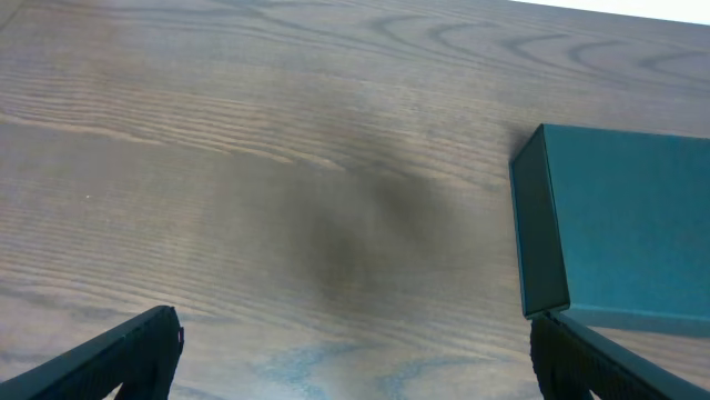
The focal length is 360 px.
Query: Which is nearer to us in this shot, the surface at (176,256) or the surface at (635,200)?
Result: The surface at (635,200)
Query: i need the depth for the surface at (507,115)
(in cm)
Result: 46.4 cm
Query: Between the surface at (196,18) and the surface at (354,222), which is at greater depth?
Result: The surface at (196,18)
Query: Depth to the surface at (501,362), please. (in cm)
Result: 33.8 cm
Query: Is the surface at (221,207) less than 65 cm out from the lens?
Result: Yes
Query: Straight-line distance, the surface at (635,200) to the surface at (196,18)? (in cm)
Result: 59.0 cm
